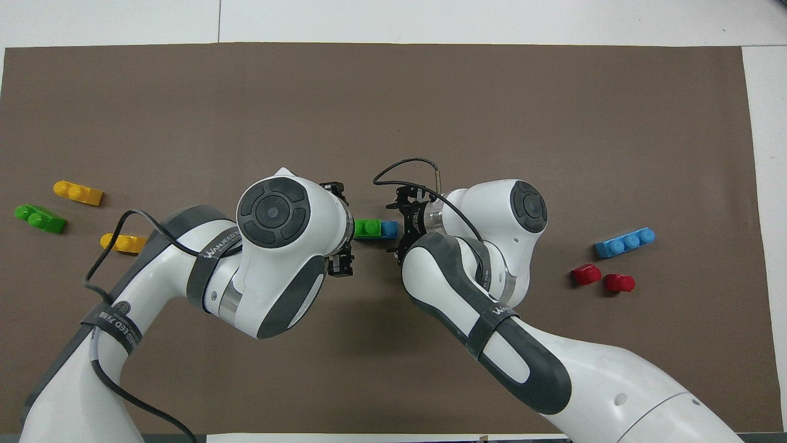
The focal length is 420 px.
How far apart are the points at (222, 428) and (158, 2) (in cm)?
90.0
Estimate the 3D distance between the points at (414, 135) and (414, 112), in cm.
5.0
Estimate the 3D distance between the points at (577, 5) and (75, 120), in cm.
109.8
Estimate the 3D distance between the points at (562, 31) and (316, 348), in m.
0.841
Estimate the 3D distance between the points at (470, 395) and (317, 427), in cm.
30.2
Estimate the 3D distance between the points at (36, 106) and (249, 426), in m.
0.799
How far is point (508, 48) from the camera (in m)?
0.896
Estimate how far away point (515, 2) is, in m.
0.915
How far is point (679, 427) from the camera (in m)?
0.344
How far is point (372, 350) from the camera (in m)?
0.830
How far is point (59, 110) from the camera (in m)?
0.888
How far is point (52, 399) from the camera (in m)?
0.337
